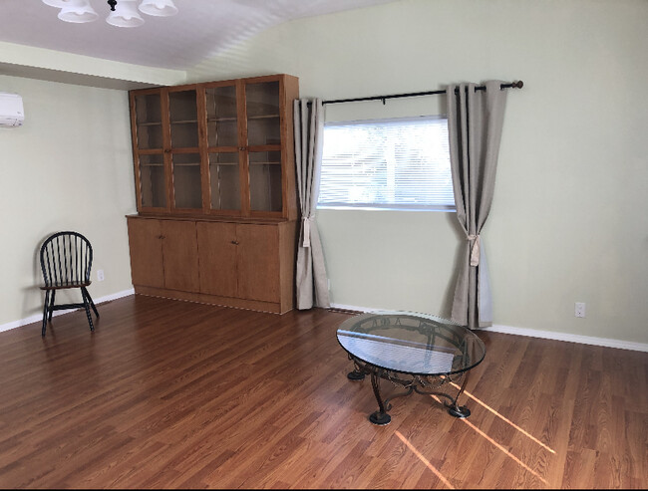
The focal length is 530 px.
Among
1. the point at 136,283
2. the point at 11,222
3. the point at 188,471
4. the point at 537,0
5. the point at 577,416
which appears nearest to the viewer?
the point at 188,471

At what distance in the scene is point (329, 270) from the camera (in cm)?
491

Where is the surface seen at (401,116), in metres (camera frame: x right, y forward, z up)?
(0.64, 4.38, 1.07)

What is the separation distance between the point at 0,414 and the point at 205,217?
2.60m

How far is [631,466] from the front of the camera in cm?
236

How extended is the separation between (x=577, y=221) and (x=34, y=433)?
12.2ft

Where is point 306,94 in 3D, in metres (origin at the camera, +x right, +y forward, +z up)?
(-0.16, 4.79, 1.38)

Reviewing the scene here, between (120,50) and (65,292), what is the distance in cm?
226

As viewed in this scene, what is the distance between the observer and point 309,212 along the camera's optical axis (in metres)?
4.80

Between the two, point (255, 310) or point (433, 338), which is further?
point (255, 310)

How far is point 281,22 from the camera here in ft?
15.7

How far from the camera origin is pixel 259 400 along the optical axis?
306cm

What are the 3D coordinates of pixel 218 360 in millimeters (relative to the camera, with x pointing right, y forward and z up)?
(-739, 3709, -806)

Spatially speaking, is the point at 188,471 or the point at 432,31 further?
the point at 432,31

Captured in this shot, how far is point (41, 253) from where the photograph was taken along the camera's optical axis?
452 centimetres

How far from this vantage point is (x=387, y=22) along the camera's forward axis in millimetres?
4332

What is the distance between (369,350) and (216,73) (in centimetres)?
349

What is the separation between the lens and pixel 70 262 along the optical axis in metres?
4.95

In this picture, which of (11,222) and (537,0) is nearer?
(537,0)

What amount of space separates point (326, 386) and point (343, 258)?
177cm

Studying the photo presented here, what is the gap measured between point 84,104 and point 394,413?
4.14 metres

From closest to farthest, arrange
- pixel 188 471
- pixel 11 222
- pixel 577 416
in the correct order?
pixel 188 471 → pixel 577 416 → pixel 11 222

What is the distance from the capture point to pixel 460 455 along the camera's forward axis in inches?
97.3
